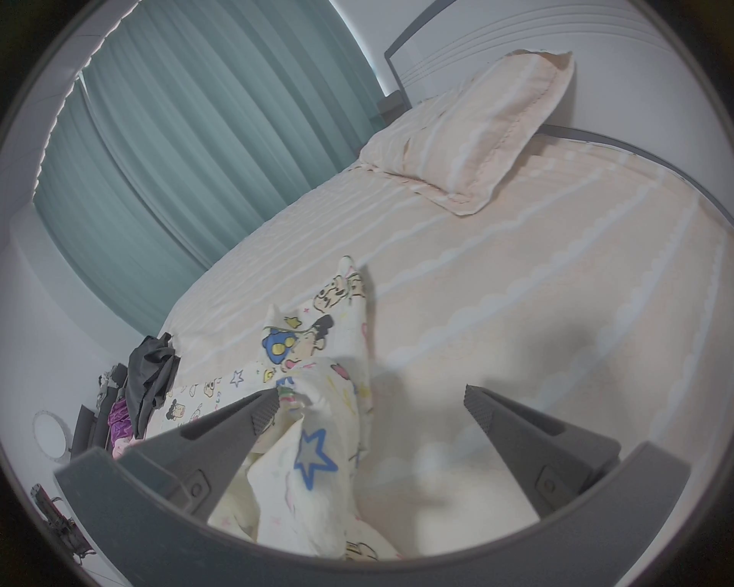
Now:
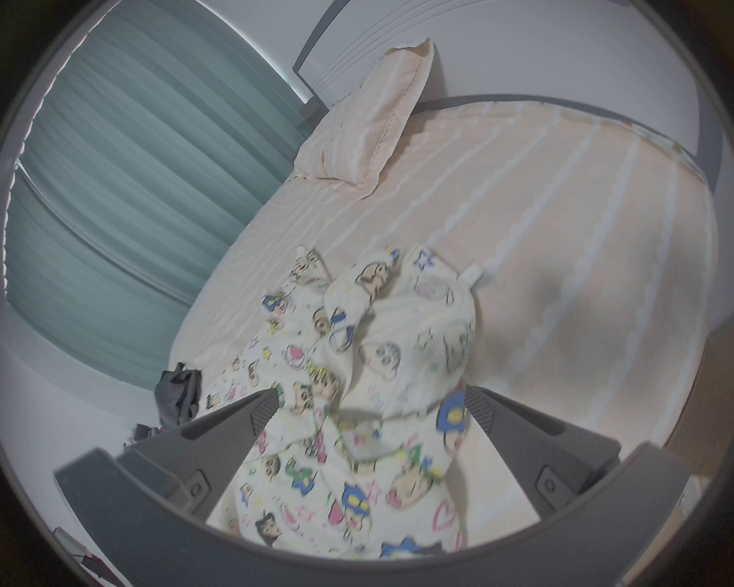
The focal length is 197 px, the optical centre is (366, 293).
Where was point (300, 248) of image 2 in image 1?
[344, 261]
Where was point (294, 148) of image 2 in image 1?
[363, 140]
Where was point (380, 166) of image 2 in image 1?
[494, 178]
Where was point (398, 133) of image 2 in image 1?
[520, 145]
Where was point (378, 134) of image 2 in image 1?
[496, 136]
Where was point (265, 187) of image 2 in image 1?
[321, 175]
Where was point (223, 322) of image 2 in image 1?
[220, 312]
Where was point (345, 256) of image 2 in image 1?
[424, 308]
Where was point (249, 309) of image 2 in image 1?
[251, 316]
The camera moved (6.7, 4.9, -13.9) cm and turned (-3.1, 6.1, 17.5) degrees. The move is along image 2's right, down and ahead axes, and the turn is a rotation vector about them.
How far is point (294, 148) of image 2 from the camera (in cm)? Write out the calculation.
Same point in image 1: (363, 140)
Lens distortion: too large to triangulate
Depth: about 119.0 cm
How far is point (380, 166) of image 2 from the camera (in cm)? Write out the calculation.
Same point in image 1: (494, 178)
Lens distortion: too large to triangulate
Depth: about 36.7 cm
